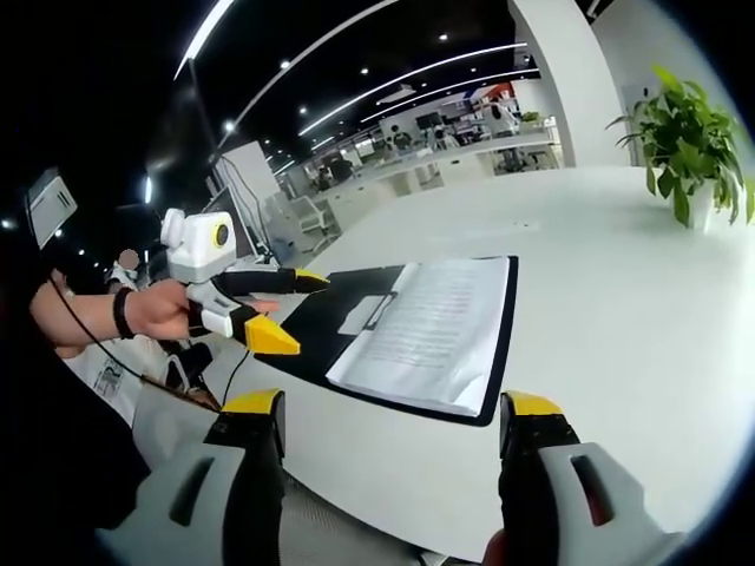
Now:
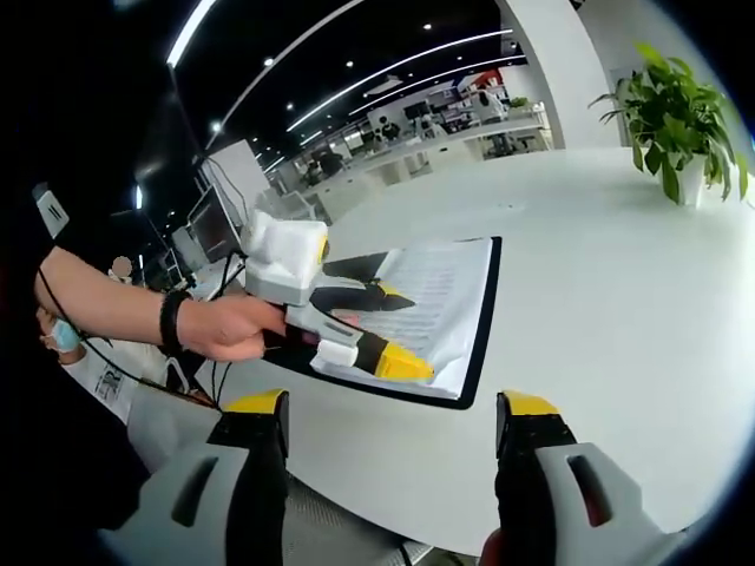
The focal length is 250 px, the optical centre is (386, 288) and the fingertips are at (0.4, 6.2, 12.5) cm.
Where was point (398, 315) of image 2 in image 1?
[417, 331]
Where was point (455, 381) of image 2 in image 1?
[475, 399]
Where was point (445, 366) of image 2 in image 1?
[466, 384]
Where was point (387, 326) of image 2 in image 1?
[407, 342]
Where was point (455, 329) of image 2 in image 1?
[475, 348]
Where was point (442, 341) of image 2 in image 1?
[463, 359]
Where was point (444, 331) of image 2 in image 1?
[464, 350]
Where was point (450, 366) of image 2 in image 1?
[471, 384]
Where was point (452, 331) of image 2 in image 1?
[472, 349]
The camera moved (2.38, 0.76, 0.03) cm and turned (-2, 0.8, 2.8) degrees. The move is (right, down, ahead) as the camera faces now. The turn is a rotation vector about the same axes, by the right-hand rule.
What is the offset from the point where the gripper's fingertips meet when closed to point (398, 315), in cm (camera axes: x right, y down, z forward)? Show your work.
Same point in image 1: (417, 331)
Lens distortion: small
Without the rotation = (417, 331) rotated by (2, -0.8, -2.8) degrees = (415, 321)
Disparity in x = 415 - 398 = 17 px
Pixels from centre = 415 - 386 = 29 px
Depth = (focal length · move right - pixels from centre · move ahead) / disparity = (250 · 2.38 - 29 · 0.03) / 17 = (595 - 0.87) / 17 = 594.13 / 17 = 34.9 cm
Right of the camera = (x - centre x) · depth / focal length = (398 - 386) · 34.9 / 250 = 1.7 cm
Down from the camera = (y - centre y) · depth / focal length = (315 - 288) · 34.9 / 250 = 3.8 cm
From the fingertips = (right, down, depth) - fingertips = (1.7, 3.8, 34.9) - (0.4, 6.2, 12.5) = (1.3, -2.4, 22.4) cm
If I closed now, would that point be between the fingertips? no
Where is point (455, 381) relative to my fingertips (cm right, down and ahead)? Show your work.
Same point in image 1: (475, 399)
Lens distortion: too large to triangulate
Depth by eye ≈ 22.9 cm
Right of the camera ≈ 6.9 cm
Down from the camera ≈ 9.2 cm
From the fingertips = (right, down, depth) - fingertips = (6.9, 9.2, 22.9) - (0.4, 6.2, 12.5) = (6.5, 3.0, 10.4) cm
If I closed now, would that point be between the fingertips? no
